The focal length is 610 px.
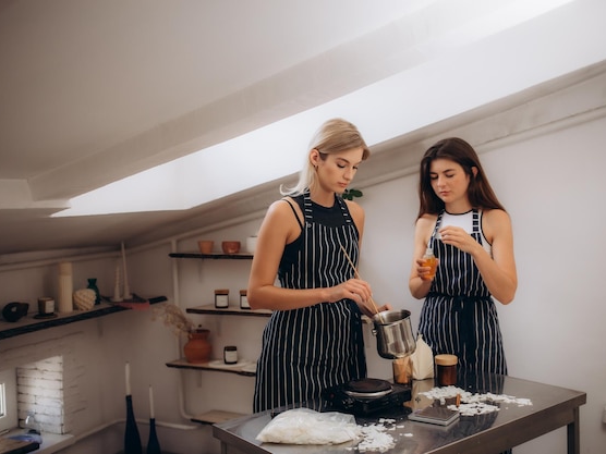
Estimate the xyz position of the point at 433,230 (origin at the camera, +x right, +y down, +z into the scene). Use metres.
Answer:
(0.61, 0.02, 2.85)

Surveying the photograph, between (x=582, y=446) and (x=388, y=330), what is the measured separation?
174cm

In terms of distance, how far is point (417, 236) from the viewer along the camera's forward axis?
2.89 meters

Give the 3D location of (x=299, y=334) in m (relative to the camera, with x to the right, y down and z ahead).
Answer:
(-0.02, 0.42, 2.39)

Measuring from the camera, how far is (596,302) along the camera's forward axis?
306 cm

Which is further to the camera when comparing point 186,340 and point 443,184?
point 186,340

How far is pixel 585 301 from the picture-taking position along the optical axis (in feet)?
10.1

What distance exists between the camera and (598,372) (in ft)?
10.1

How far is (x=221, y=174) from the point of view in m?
3.92

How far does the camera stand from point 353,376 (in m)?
2.48

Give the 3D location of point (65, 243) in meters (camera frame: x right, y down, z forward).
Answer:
(-1.57, 0.11, 4.02)

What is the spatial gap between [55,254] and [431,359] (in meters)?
2.86

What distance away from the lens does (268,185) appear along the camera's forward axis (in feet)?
12.4

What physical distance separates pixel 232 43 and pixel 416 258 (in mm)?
1396

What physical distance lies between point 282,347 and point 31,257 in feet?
7.62

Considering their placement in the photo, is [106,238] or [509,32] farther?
[106,238]

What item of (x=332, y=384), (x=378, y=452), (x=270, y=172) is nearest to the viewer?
(x=378, y=452)

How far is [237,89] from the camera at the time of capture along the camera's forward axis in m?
2.39

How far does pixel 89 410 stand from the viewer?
175 inches

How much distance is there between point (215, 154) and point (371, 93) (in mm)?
1101

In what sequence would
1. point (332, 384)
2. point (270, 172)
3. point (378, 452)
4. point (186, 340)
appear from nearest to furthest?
1. point (378, 452)
2. point (332, 384)
3. point (270, 172)
4. point (186, 340)

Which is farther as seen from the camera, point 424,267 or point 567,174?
point 567,174

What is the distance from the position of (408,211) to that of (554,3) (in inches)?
62.5
